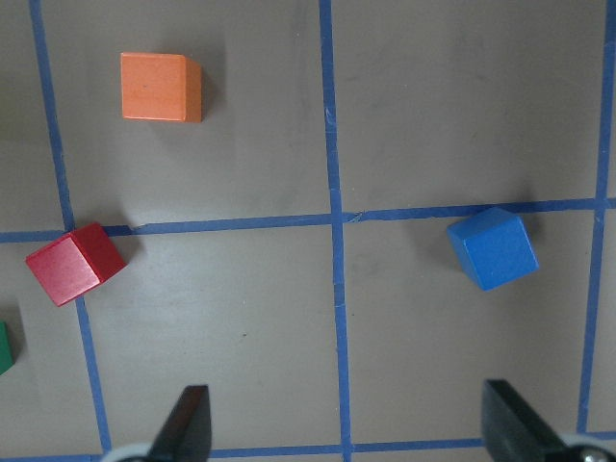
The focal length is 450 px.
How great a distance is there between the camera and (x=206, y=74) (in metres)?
0.382

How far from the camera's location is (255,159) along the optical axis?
15.62 inches

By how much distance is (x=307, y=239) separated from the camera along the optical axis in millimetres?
411

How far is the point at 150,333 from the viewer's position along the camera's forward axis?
0.433 meters

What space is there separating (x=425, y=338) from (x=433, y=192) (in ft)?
0.463

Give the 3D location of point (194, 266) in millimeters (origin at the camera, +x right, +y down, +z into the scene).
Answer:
(-107, 33, 418)

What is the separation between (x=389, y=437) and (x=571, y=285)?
9.07 inches

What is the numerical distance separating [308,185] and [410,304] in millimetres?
148

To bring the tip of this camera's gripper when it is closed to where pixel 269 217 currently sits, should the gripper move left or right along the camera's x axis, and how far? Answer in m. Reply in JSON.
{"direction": "left", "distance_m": 0.049}

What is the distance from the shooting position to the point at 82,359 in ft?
1.443

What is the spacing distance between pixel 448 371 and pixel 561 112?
25.8 centimetres

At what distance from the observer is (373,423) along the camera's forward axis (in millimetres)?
449

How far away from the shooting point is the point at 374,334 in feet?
1.410

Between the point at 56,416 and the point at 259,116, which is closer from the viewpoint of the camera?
the point at 259,116

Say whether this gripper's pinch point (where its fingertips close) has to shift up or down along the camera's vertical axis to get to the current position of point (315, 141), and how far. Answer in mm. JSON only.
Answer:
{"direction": "up", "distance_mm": 136}

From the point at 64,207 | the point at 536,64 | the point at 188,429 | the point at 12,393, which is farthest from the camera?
the point at 12,393

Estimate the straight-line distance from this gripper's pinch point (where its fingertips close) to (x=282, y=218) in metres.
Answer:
0.259

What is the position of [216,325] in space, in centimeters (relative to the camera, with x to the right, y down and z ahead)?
(-9.0, 9.1, 43.0)

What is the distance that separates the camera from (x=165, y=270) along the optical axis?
420 mm

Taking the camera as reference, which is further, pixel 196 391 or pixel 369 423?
pixel 369 423

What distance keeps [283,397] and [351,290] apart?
131mm

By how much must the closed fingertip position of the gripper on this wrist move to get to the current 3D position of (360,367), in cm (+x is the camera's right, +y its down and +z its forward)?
(3.7, 7.5, 27.7)

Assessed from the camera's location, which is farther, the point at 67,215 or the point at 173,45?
the point at 67,215

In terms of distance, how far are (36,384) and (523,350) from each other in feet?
1.580

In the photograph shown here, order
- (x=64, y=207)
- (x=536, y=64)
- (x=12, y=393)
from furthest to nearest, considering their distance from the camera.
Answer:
(x=12, y=393), (x=64, y=207), (x=536, y=64)

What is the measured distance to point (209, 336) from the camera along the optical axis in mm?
432

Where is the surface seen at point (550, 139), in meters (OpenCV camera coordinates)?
(0.209, -0.080, 0.389)
